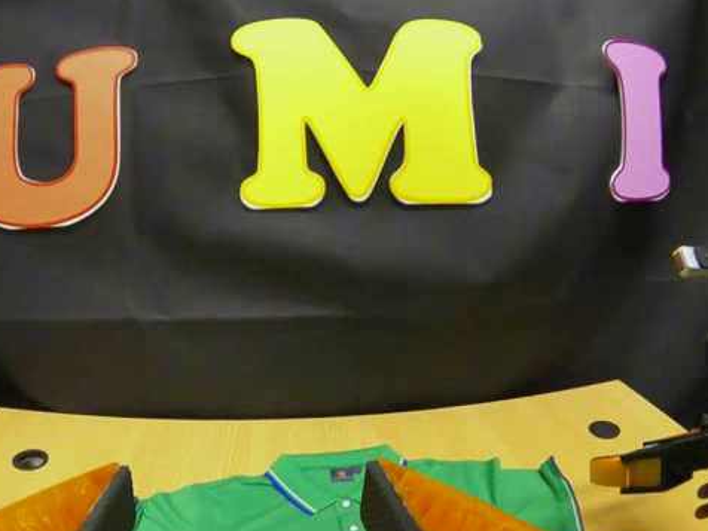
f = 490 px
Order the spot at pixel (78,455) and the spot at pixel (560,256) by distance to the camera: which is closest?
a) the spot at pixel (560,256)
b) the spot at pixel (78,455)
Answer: b) the spot at pixel (78,455)
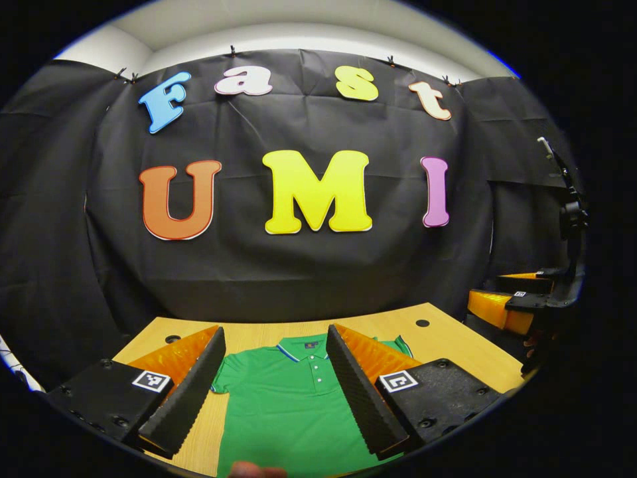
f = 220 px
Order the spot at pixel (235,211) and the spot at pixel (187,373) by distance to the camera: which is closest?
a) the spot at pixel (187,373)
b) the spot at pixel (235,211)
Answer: a) the spot at pixel (187,373)
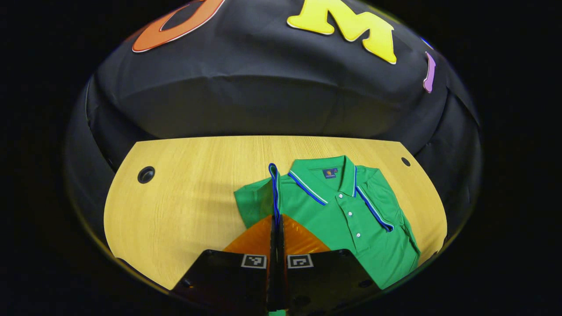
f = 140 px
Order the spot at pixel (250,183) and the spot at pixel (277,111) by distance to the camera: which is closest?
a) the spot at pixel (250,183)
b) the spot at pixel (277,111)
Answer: a) the spot at pixel (250,183)
